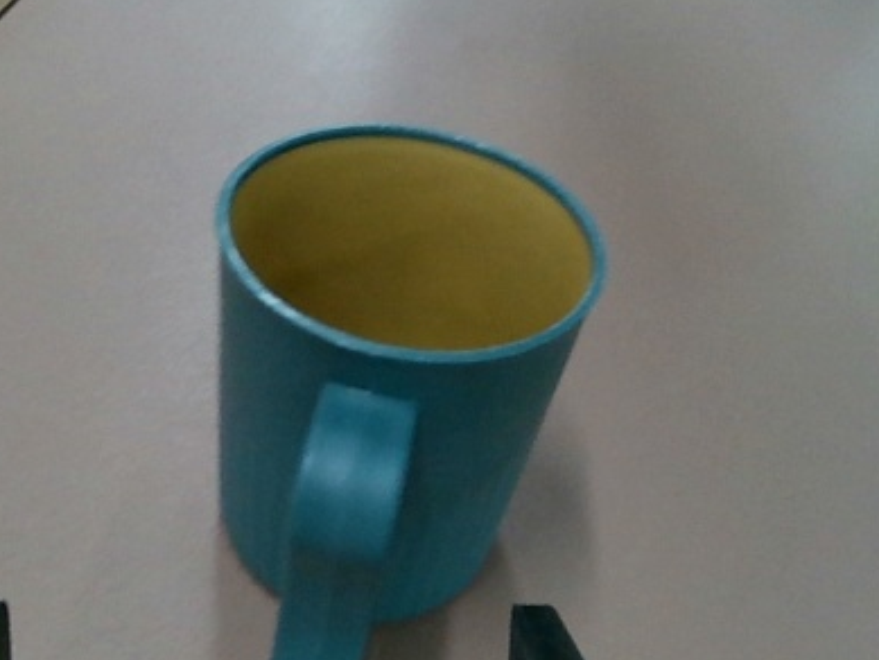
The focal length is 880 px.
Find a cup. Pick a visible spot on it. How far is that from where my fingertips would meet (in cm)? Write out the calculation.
Where the fingertips would meet: pixel (261, 621), depth: about 16.4 cm
Cup: pixel (401, 374), depth: about 15.0 cm
Ahead = object depth - fingertip depth = 15.0 - 16.4 = -1.4 cm
Right of the fingertips: about 2.5 cm
Down from the fingertips: about -4.8 cm
Total distance = sqrt(ahead^2 + right^2 + down^2) = sqrt((-1.4)^2 + 2.5^2 + (-4.8)^2) = 5.6 cm
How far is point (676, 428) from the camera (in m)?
0.273
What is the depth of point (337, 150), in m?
0.208
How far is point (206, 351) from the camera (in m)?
0.279
